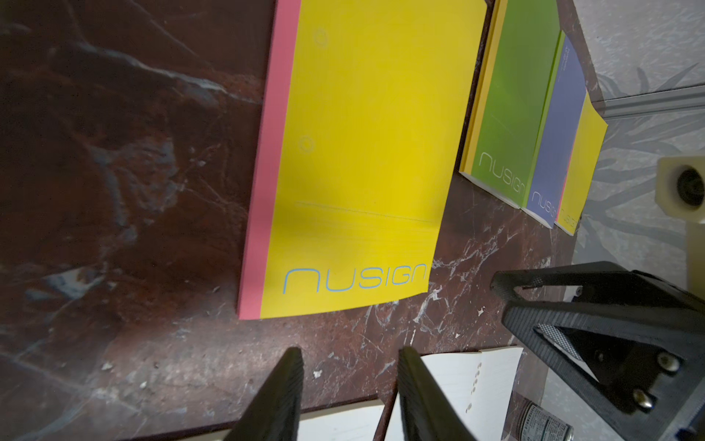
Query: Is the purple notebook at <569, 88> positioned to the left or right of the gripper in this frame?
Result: Right.
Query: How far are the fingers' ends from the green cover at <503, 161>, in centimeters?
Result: Approximately 23.9 centimeters.
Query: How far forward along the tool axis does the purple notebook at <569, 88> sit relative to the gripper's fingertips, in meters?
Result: Approximately 0.317 meters.
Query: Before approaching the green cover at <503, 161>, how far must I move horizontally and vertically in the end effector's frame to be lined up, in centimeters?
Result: Right: 15.2 centimeters / up: 2.5 centimeters.
